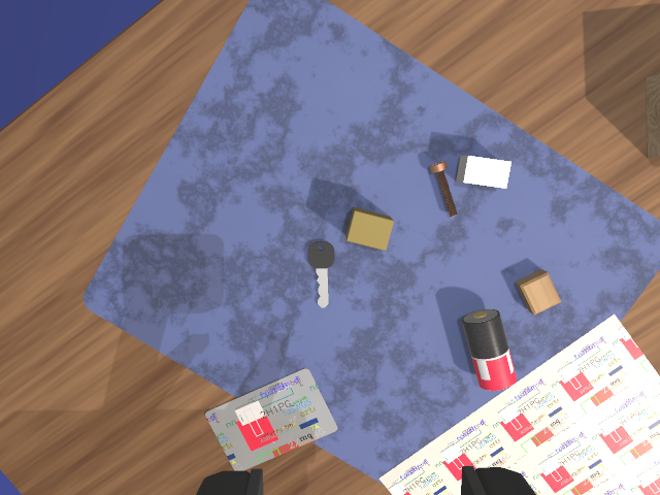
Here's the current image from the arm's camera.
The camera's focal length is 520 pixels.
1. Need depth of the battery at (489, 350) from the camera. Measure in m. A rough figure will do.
0.35
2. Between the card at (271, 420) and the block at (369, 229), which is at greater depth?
card
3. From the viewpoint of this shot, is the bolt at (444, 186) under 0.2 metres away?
no
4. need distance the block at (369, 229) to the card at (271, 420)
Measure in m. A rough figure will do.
0.16
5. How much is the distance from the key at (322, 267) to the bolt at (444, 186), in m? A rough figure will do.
0.10
